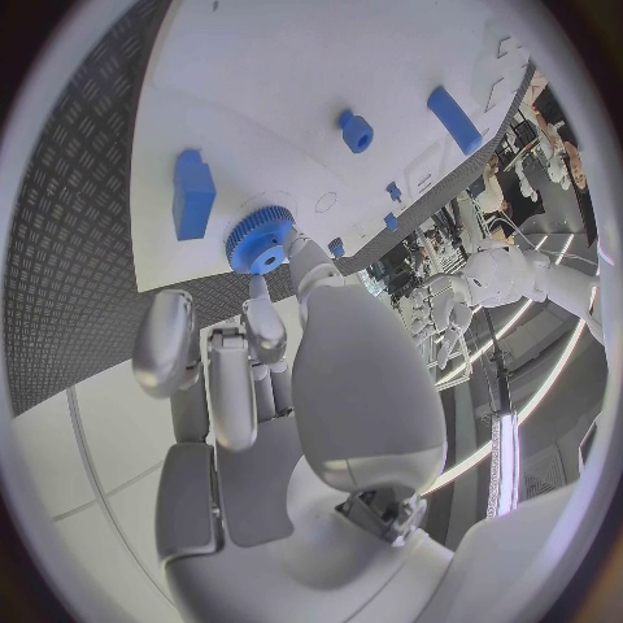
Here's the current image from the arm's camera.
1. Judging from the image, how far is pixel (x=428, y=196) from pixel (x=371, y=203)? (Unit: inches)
about 9.3 in
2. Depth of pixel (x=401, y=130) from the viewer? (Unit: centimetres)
about 9.5 cm
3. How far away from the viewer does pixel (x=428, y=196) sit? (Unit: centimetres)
about 30.2 cm
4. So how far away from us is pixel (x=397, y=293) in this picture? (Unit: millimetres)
about 1809 mm
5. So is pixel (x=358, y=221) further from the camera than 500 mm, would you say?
no
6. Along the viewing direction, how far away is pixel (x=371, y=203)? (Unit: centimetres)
about 19.6 cm
